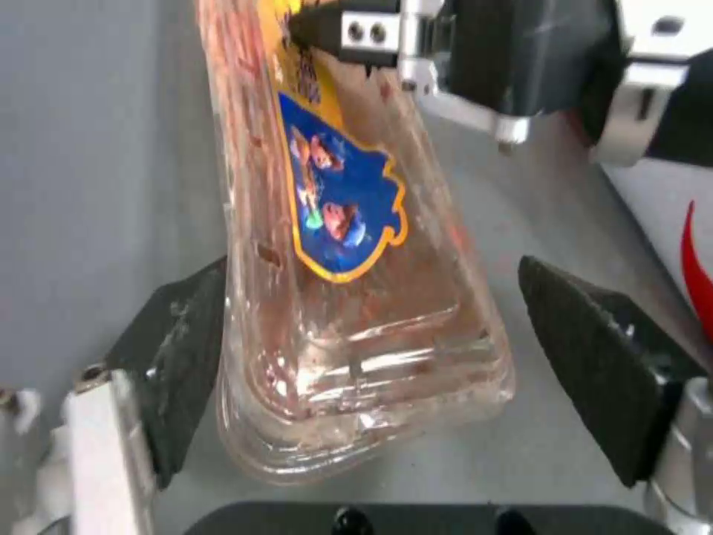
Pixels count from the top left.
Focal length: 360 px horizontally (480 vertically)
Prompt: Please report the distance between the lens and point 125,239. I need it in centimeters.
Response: 13.0

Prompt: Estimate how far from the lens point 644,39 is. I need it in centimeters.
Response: 9.6

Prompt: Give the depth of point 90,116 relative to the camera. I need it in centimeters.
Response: 14.6

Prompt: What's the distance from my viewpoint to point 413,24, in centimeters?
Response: 12.8

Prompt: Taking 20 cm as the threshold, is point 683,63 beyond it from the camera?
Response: No

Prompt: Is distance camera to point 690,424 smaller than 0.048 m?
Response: No

